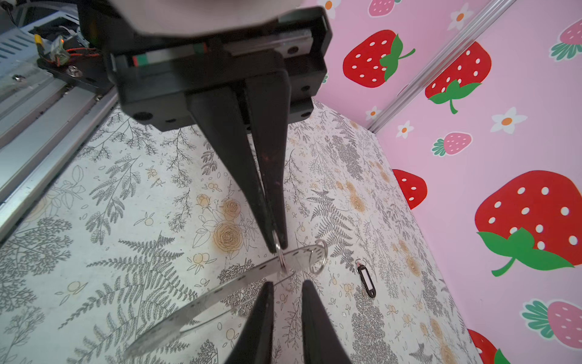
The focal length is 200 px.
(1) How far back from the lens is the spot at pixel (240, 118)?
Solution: 3.5 in, roughly.
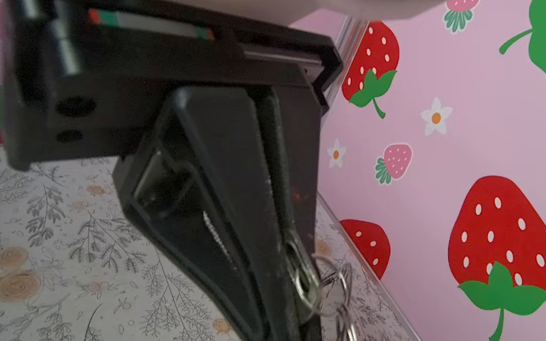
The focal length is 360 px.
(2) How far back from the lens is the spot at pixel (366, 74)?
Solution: 28.7 in, roughly.
